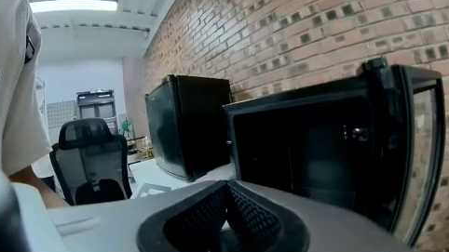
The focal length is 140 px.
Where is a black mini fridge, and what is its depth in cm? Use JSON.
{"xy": [185, 122], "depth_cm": 57.6}
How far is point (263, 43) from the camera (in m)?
0.660
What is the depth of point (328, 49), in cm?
45.5
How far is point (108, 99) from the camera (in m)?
5.361
